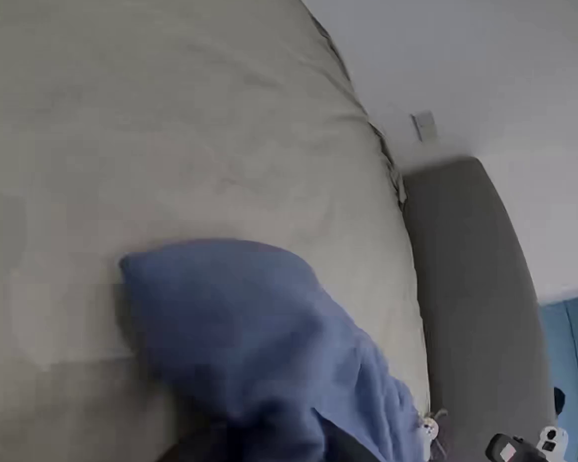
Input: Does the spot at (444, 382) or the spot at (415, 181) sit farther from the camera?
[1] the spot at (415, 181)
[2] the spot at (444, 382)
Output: 1
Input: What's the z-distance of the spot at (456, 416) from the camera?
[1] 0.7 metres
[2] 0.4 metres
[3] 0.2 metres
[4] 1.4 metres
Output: 1
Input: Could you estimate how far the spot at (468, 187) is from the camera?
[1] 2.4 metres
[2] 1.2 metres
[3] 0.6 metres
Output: 2
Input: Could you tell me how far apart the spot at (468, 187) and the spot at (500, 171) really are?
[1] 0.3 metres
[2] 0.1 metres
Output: 1
